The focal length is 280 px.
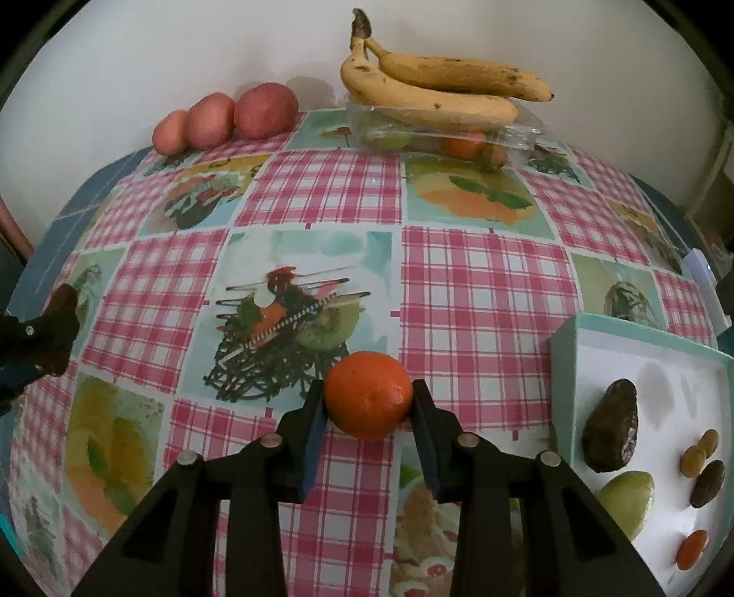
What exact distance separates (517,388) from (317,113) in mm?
381

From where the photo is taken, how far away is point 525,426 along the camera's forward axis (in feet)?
0.389

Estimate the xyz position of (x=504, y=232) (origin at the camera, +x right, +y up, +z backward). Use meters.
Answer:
(0.096, 0.058, -0.172)

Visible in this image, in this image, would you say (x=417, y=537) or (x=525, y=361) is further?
(x=525, y=361)

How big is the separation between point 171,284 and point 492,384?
8.46 inches

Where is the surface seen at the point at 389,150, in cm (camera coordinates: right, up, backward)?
(2.3, 15.6, -23.3)

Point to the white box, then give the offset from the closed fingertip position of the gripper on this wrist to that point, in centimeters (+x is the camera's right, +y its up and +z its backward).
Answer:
[562,391], offset (9.4, 0.0, 2.1)

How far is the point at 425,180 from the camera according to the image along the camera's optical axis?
0.204 m

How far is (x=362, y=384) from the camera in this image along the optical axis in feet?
0.319

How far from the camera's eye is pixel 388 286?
158mm

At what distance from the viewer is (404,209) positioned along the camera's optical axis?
184mm

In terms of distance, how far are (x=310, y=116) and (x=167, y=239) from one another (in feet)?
0.801

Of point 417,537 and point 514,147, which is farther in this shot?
point 514,147

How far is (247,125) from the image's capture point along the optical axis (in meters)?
0.246

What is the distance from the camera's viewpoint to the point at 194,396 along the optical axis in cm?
13.0

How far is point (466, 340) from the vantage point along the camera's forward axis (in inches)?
5.61

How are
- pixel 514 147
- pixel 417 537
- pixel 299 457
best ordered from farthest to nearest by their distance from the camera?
pixel 514 147, pixel 417 537, pixel 299 457

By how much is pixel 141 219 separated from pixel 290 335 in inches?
8.92
